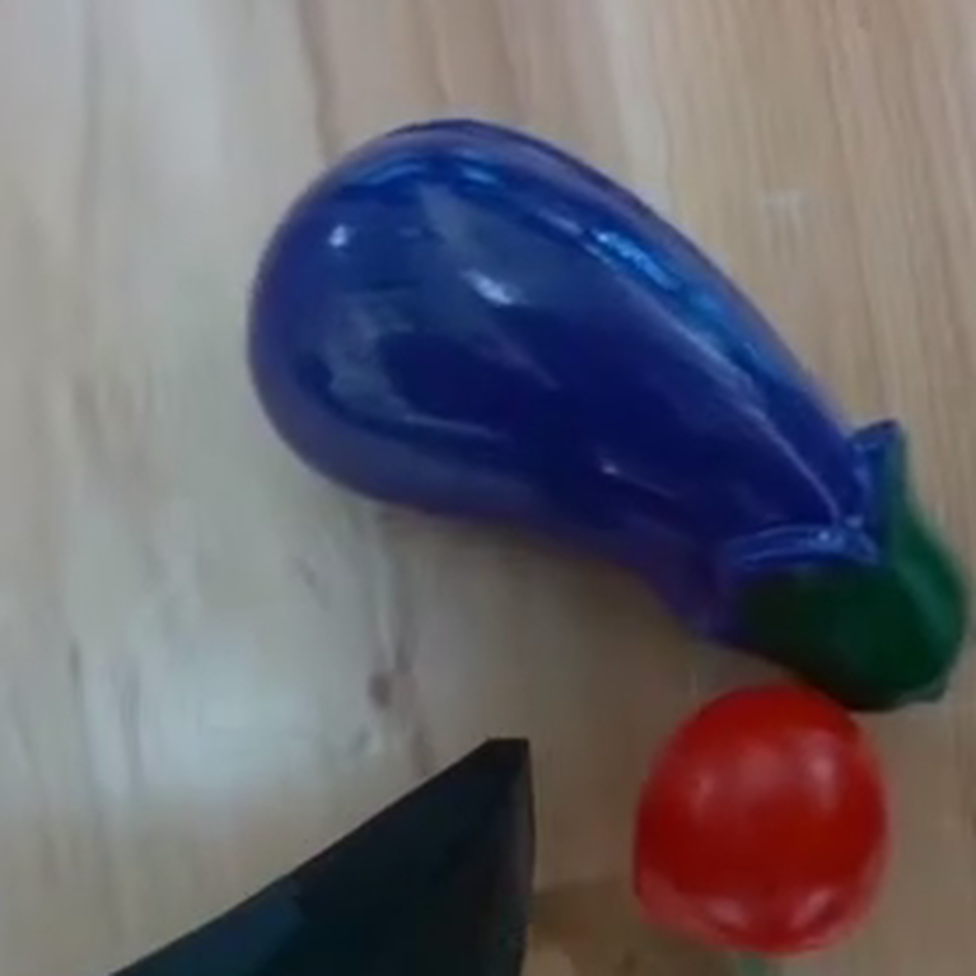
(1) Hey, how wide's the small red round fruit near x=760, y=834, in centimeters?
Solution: 2.3 cm
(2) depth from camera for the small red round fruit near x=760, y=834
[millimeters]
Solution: 101 mm
